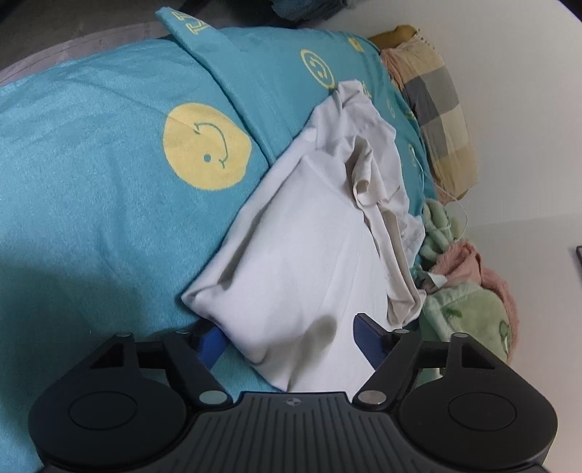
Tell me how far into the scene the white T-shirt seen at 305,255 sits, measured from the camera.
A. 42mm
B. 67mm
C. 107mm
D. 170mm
D.

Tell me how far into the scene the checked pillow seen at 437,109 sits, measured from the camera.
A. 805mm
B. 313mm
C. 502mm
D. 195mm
A.

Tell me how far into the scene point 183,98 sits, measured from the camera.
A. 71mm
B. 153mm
B.

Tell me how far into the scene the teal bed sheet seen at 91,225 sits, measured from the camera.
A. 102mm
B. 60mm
A.

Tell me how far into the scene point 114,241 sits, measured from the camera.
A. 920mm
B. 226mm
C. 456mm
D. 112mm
D.

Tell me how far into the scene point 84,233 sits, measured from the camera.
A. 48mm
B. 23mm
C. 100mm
C.

